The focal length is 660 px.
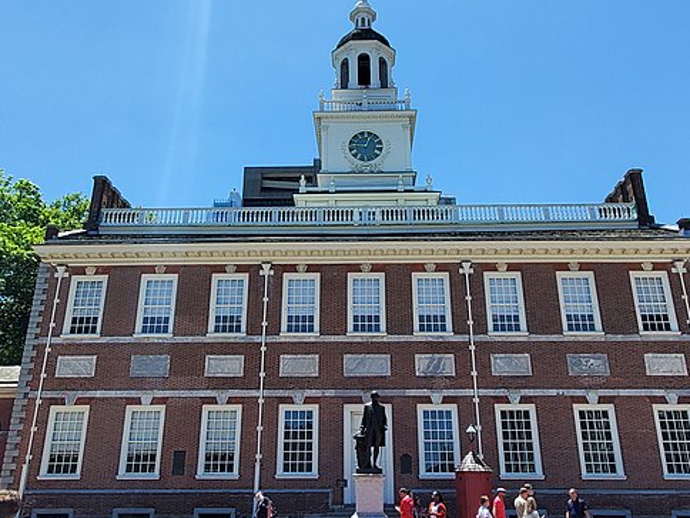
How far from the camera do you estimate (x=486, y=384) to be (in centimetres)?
2115

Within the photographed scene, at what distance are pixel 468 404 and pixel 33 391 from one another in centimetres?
1406

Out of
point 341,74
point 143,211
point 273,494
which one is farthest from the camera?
point 341,74

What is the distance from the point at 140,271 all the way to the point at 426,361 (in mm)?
10340

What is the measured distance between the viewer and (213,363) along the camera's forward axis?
71.2 feet

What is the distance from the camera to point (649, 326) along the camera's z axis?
71.7ft

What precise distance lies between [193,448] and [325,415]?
4263 mm

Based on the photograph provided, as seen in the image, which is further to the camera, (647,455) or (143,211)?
(143,211)

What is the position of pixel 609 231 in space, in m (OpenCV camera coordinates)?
(9.57, -0.98, 23.64)

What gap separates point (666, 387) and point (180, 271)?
16.5m

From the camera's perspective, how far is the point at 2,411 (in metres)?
22.4

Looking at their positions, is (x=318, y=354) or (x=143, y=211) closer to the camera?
(x=318, y=354)

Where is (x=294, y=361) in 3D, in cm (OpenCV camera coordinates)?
(-165, 335, 2162)

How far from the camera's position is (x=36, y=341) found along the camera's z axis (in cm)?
2227

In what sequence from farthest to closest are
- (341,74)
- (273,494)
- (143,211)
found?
(341,74) > (143,211) > (273,494)

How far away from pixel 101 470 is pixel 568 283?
16.3 metres

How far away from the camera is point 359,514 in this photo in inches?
596

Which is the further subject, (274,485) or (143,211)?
(143,211)

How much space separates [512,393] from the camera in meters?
21.0

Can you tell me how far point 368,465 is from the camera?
51.1ft

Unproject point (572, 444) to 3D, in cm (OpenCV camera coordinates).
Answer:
(708, 576, 2053)

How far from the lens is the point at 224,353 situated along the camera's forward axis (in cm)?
2182

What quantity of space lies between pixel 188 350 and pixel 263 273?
3.54 metres
